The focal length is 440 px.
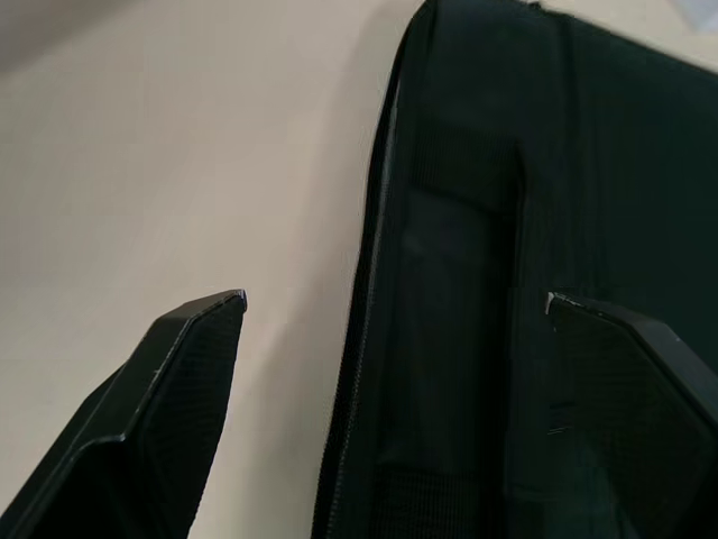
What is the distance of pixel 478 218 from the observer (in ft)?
0.551

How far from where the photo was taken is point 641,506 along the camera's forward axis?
6.8 centimetres

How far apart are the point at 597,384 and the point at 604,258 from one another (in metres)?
0.110

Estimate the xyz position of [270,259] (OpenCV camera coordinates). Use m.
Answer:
(-0.033, -0.003, 0.166)

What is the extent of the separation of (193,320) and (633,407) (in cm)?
7.4

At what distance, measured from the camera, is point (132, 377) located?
0.210 ft

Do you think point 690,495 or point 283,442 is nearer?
point 690,495

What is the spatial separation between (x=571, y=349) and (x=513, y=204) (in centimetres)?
9.7

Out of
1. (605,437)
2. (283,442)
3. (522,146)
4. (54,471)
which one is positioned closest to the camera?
(54,471)

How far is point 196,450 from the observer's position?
0.074 m

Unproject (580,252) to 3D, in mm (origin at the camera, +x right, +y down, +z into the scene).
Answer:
(88, -6, 172)

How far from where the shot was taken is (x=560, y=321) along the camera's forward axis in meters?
0.096

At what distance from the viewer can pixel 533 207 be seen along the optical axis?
17.7cm

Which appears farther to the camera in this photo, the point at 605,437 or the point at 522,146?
the point at 522,146

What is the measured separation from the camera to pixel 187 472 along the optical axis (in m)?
0.070

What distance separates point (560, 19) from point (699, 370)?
0.224 m

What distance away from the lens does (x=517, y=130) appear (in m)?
0.191

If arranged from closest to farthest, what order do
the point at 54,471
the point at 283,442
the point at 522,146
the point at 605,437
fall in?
the point at 54,471
the point at 605,437
the point at 283,442
the point at 522,146

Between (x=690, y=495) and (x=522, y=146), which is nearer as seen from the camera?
(x=690, y=495)

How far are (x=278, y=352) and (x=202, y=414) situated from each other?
75mm

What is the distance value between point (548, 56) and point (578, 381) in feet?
0.605

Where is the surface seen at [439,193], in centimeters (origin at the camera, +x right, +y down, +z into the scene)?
(3.1, -2.8, 16.7)

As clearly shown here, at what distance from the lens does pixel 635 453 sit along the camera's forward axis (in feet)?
0.229
